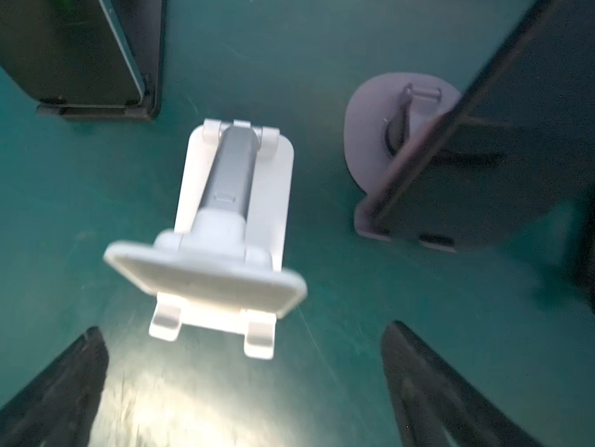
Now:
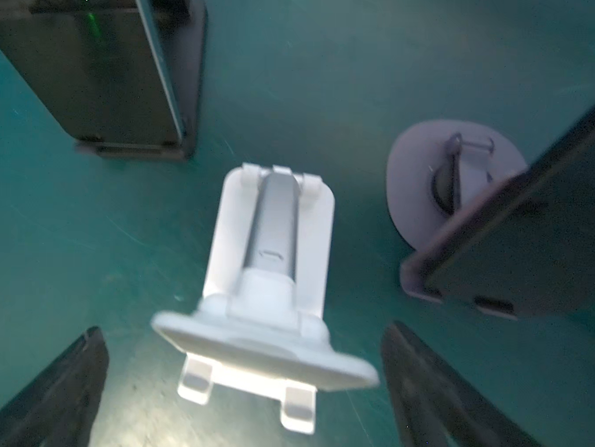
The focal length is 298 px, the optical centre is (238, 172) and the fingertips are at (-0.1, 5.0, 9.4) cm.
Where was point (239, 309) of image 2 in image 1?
[192, 242]
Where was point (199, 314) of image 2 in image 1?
[158, 245]
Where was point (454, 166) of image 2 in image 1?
[405, 115]
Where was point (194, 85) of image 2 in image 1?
[156, 44]
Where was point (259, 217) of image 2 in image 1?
[216, 166]
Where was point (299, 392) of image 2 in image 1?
[261, 325]
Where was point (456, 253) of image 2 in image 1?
[398, 192]
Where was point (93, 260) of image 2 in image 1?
[65, 220]
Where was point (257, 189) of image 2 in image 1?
[217, 142]
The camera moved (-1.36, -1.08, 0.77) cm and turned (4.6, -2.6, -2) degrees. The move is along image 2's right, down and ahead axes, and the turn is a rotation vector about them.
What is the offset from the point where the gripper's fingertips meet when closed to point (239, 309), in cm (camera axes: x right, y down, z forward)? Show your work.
In image 1: (192, 242)
Lens distortion: small
Corrected for the turn = (192, 242) rotated by (-4.6, 2.6, 2) degrees = (202, 266)
Parallax in y = 266 - 309 = -43 px
Pixels from centre = 266 - 172 = 94 px
Depth = (focal length × move down - pixels from centre × move ahead) / parallax = (298 × (-1.08) - 94 × 0.77) / (-43) = (-321.84 - 72.38) / (-43) = -394.22 / (-43) = 9.2 cm
Right of the camera ≈ 0.0 cm
Down from the camera ≈ 4.0 cm
From the fingertips = (right, down, depth) - fingertips = (0.0, 4.0, 9.2) - (-0.1, 5.0, 9.4) = (0.1, -1.0, -0.2) cm
Is that point where the fingertips would close? maybe
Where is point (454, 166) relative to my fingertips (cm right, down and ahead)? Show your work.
In image 1: (405, 115)
Lens distortion: small
Corrected for the turn = (405, 115) rotated by (-4.6, 2.6, 2) degrees = (423, 144)
Parallax in x = 423 - 454 = -31 px
Pixels from centre = 423 - 238 = 185 px
Depth = (focal length × move right - pixels from centre × move ahead) / parallax = (298 × (-1.36) - 185 × 0.77) / (-31) = (-405.28 - 142.45) / (-31) = -547.73 / (-31) = 17.7 cm
Right of the camera = (x - centre x) × depth / focal length = (454 - 238) × 17.7 / 298 = 12.8 cm
Down from the camera = (y - centre y) × depth / focal length = (166 - 172) × 17.7 / 298 = -0.4 cm
From the fingertips = (right, down, depth) - fingertips = (12.8, -0.4, 17.7) - (-0.1, 5.0, 9.4) = (12.9, -5.4, 8.3) cm
Is that point where the fingertips would close? no
